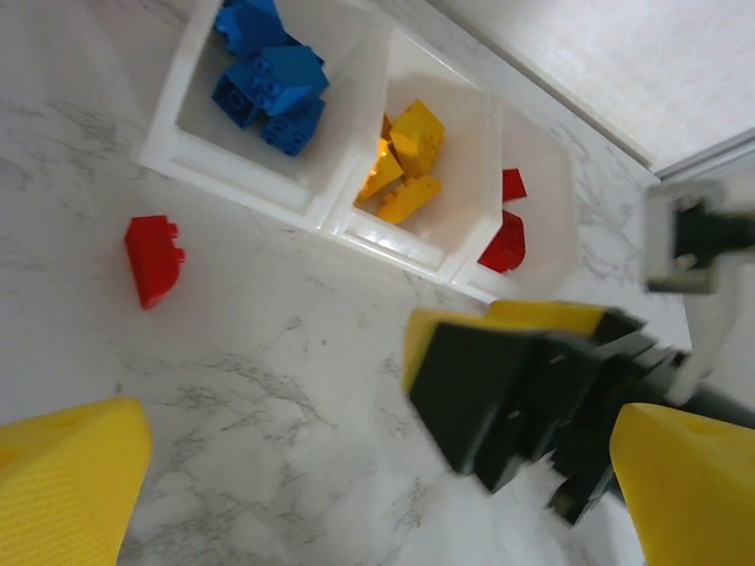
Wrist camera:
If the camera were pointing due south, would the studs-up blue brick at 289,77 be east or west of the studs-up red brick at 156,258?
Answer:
west
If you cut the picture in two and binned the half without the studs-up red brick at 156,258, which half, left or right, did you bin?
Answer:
right
